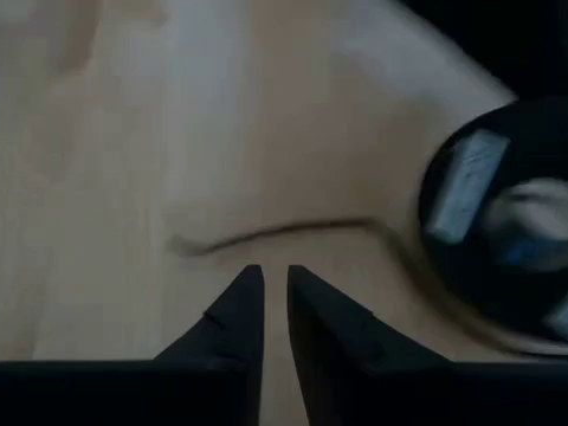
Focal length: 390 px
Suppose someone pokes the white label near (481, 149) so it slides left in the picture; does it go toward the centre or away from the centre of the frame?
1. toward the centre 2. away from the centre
1
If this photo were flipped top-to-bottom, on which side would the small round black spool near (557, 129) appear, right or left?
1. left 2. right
2
